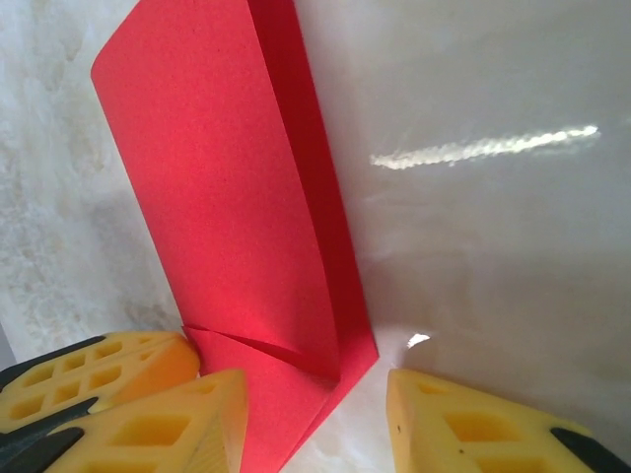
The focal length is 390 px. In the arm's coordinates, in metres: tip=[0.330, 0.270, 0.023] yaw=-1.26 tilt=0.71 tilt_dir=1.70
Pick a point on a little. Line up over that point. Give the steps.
Little: pixel (227, 187)
Spot straight below the gripper: (333, 374)
Gap right in the picture ≈ -0.036 m
Gap up in the picture ≈ 0.043 m
Picture right, in the arm's axes = (cos(yaw), sin(yaw)) = (cos(-1.26), sin(-1.26)) = (0.306, -0.952)
Picture up, in the arm's axes = (-sin(yaw), cos(yaw)) = (0.952, 0.306)
Move = gap right × picture right + gap up × picture up = -0.036 × (0.306, -0.952) + 0.043 × (0.952, 0.306) = (0.030, 0.047) m
New position = tip + move = (0.330, 0.270) + (0.030, 0.047) = (0.360, 0.317) m
Distance to move = √(0.030² + 0.047²) = 0.056 m
Lined up before moving (within 0.02 m)? 0.056 ≥ 0.02, so no
